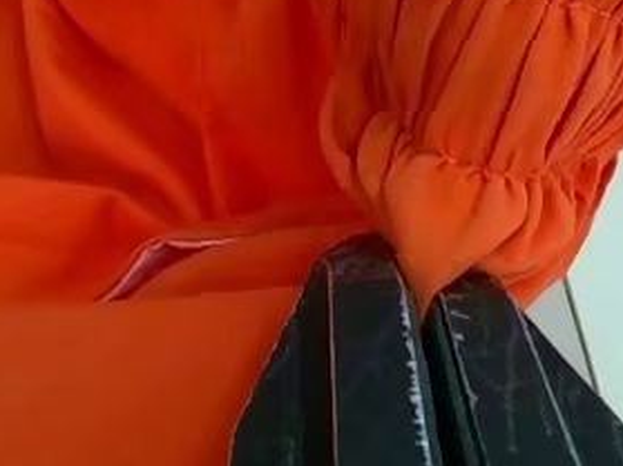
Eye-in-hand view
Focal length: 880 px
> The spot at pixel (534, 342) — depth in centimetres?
approx. 7.2 centimeters
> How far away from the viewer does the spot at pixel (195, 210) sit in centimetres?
approx. 14.1 centimeters
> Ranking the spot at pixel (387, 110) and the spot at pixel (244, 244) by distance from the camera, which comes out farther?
the spot at pixel (244, 244)
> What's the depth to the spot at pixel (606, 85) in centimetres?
approx. 8.1 centimeters
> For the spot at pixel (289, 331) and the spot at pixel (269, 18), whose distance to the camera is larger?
the spot at pixel (269, 18)
